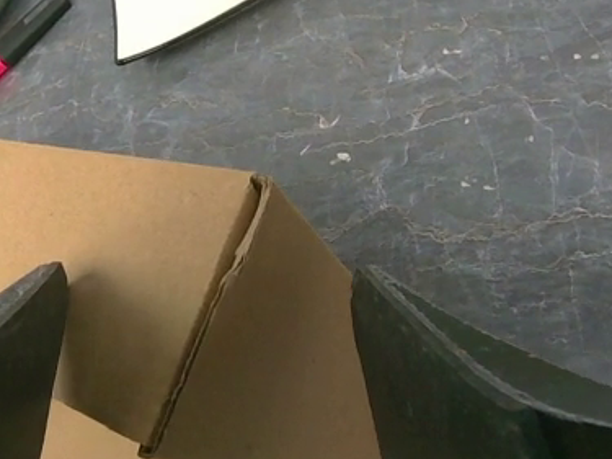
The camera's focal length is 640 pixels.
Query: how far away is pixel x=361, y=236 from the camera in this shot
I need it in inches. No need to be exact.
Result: Pixel x=361, y=236 sits about 13 inches away.
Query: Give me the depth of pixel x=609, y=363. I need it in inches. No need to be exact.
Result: That's 10 inches.
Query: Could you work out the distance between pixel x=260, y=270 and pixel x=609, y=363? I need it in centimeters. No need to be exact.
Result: That's roughly 18 centimeters.
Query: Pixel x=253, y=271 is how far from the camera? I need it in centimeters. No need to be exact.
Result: 14 centimeters.
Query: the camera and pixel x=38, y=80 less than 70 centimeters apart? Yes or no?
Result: Yes
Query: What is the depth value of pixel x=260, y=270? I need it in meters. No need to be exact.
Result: I'd say 0.14 meters.
